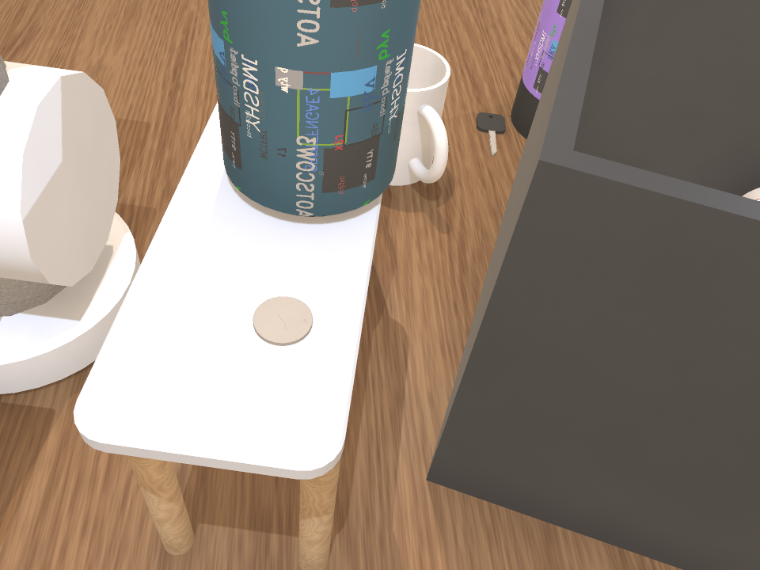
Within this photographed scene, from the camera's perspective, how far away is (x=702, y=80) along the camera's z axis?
0.45 meters

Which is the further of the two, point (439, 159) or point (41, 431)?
point (439, 159)

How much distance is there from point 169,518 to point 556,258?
19.9 centimetres

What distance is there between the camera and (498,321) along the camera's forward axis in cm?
25.1

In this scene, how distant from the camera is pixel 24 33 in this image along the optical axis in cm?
60.7

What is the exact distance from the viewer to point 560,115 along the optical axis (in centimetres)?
21.1

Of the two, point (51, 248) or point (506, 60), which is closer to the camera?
point (51, 248)

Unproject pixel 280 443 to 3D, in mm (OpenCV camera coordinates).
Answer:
(-30, 48, 201)

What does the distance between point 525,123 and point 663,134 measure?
0.12 meters

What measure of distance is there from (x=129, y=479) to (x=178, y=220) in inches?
6.36

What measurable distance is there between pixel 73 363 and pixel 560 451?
0.874 ft

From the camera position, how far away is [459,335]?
428mm

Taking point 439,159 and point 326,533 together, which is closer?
point 326,533

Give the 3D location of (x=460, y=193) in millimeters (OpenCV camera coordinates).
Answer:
(63, -72, 521)

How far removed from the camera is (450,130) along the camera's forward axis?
575mm

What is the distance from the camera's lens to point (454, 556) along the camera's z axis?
1.098ft

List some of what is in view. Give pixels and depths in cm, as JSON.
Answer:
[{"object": "coin", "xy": [283, 321], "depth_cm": 22.9}]

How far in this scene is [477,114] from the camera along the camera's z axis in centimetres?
58.9
